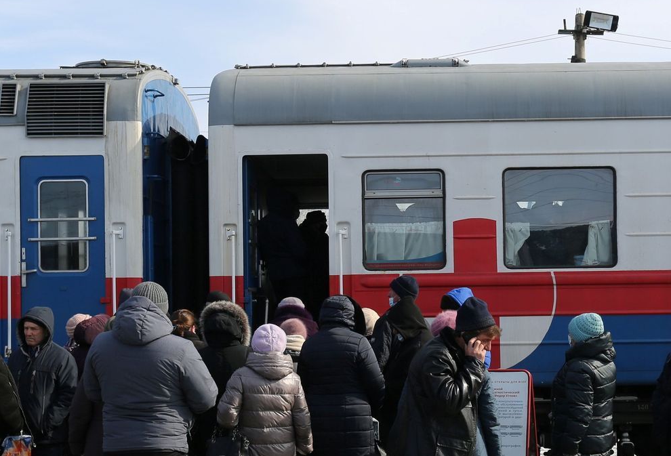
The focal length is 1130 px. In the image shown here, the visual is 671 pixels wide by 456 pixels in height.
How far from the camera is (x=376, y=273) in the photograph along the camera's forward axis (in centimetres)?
956

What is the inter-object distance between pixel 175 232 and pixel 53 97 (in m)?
1.68

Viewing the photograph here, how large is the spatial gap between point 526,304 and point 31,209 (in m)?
4.32

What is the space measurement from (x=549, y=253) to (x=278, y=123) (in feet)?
8.42

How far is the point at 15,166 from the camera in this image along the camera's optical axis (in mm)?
9901

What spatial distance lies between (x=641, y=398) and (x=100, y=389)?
17.2ft

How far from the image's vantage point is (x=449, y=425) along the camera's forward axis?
220 inches

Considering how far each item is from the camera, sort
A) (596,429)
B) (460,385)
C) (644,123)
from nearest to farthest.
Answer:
(460,385) < (596,429) < (644,123)

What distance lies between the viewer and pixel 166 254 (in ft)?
34.6

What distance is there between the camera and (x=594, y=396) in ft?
22.6

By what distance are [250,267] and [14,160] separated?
223 cm

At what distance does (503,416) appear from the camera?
722 centimetres

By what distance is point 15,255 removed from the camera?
983cm

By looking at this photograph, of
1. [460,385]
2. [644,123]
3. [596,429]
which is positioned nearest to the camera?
[460,385]

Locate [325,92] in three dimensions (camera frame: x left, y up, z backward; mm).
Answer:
(82, 1163, -9827)

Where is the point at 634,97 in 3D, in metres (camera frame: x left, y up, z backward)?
(-2.55, 1.11, -9.64)

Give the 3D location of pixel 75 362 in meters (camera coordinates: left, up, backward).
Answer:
(1.82, -0.94, -7.97)

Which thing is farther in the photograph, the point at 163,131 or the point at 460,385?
the point at 163,131

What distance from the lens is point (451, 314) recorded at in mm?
7275

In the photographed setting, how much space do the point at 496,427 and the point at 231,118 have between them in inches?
183

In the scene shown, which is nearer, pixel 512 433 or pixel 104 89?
pixel 512 433

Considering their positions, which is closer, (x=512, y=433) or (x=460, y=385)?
(x=460, y=385)

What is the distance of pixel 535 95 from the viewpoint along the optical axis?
9693 mm
